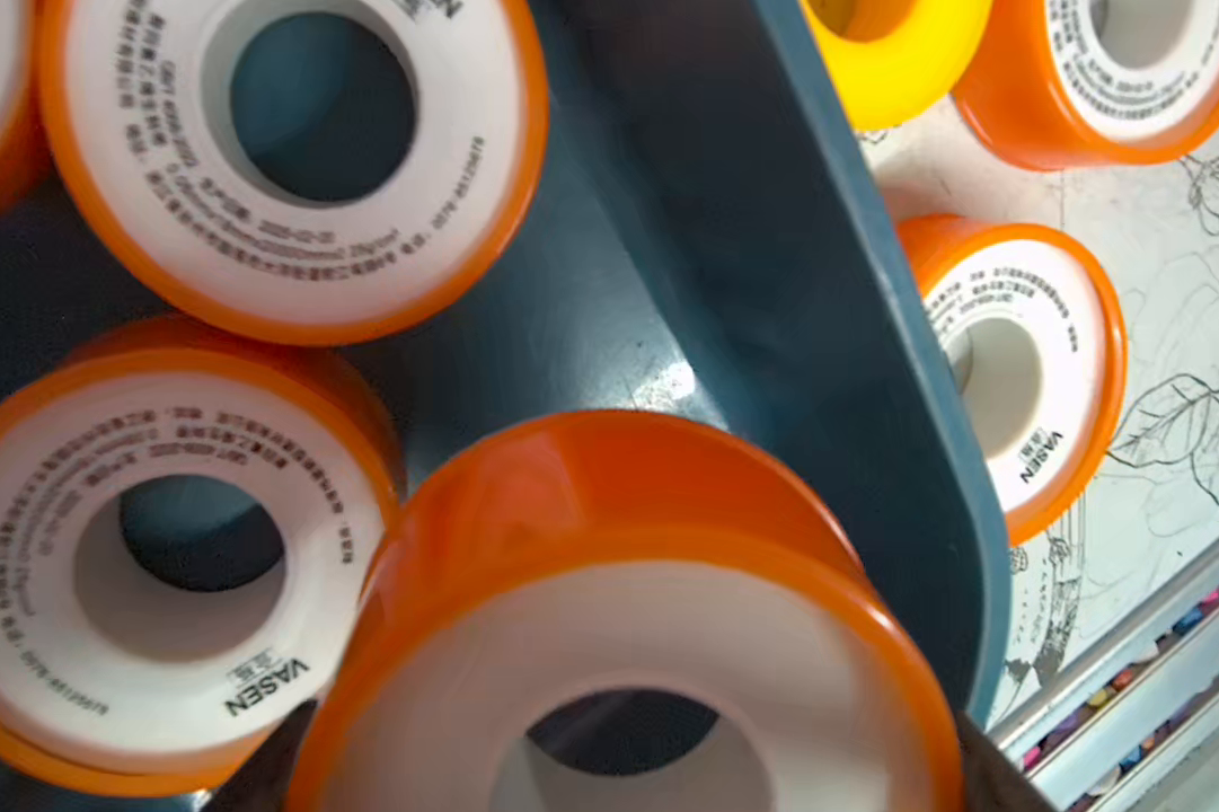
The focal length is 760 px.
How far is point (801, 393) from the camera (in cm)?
14.5
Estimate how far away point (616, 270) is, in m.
0.159
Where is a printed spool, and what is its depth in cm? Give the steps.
Location: (122, 681)
Edges: (53, 782), (223, 335)
Size in pixels = √((223 - 53)² + (782 - 335)²) = 478 px
Real size ≈ 7.0 cm
Depth = focal length · real size / size in pixels = 760 · 7.0 / 478 = 11.1 cm
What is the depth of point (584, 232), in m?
0.156
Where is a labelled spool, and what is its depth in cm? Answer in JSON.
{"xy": [1122, 46], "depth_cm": 17.9}
